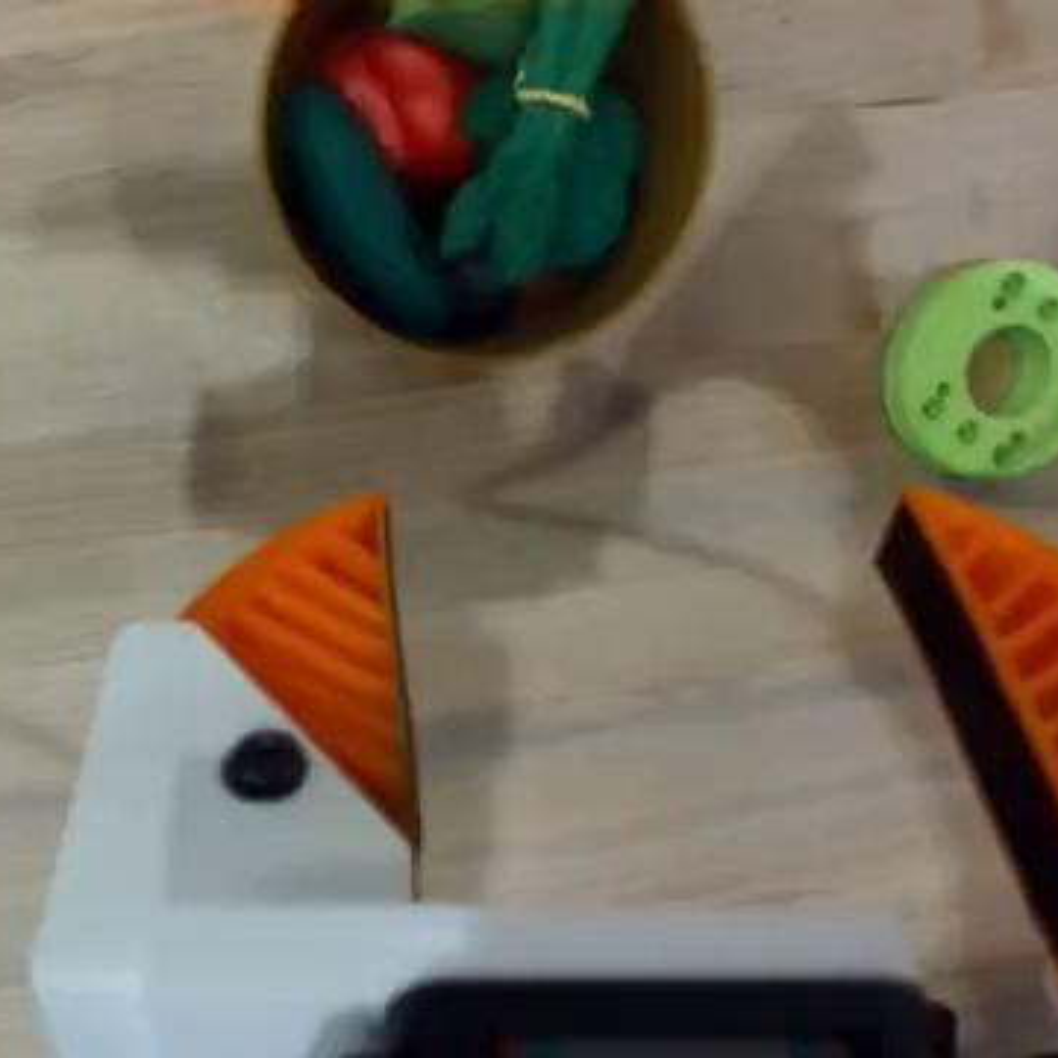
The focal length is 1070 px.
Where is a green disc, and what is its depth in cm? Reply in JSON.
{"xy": [1015, 304], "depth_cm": 41.7}
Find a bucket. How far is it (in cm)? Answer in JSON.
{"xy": [656, 69], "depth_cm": 34.0}
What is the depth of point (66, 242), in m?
0.39
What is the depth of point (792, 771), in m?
0.46
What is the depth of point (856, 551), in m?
0.45
